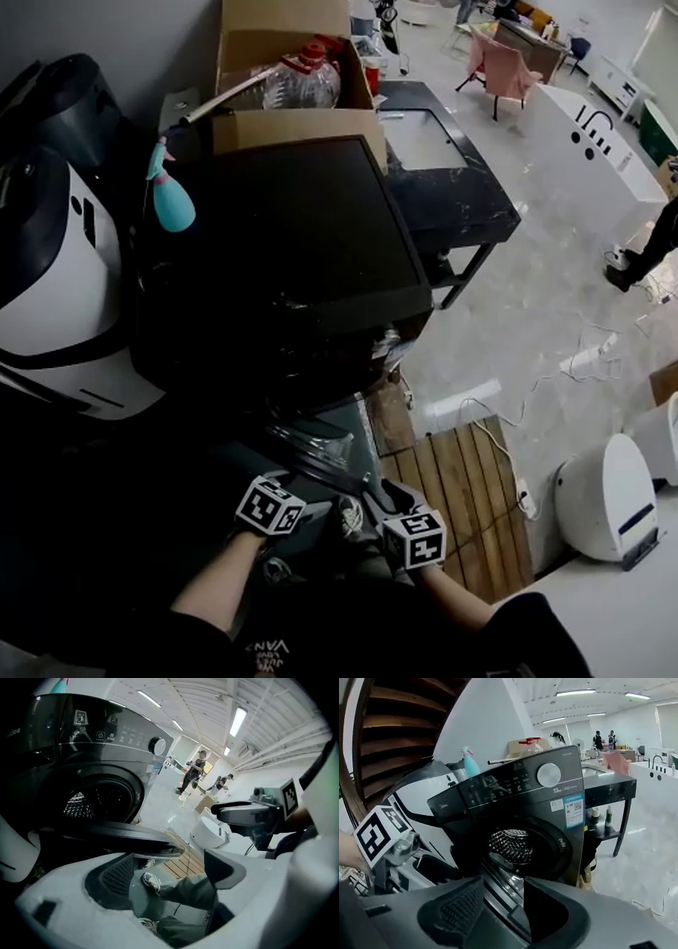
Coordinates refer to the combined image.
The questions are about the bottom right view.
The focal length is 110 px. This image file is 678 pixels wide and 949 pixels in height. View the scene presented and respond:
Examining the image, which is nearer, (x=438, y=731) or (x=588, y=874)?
(x=588, y=874)

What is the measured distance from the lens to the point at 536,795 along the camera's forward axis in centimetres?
33.0

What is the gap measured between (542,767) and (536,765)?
0.84 inches

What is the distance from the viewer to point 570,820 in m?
0.35

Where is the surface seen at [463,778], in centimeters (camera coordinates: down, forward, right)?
(-40.5, 121.7, -51.3)

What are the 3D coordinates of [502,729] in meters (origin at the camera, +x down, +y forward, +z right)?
(-1.220, 1.448, -0.069)

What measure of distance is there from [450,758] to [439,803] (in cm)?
161.2

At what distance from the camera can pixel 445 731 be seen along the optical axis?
1404 millimetres

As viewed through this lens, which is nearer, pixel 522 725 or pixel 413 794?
pixel 413 794

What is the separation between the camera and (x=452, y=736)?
4.737ft

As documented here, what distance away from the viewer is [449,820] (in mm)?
435

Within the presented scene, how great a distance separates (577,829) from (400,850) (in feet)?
1.56

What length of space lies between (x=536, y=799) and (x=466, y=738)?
68.41 inches

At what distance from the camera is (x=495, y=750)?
157.6cm

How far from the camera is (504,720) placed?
138.5 cm

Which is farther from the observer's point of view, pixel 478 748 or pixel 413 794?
pixel 478 748

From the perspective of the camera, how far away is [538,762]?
293 millimetres
